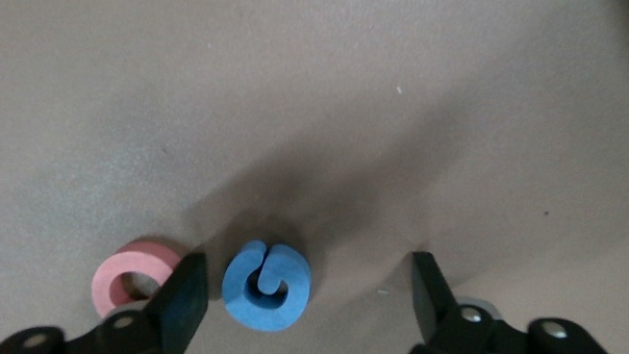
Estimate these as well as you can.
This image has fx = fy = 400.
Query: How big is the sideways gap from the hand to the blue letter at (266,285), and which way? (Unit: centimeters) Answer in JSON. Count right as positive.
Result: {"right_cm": -1.4}
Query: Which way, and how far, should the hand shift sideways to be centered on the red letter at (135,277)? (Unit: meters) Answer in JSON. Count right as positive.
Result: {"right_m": -0.065}
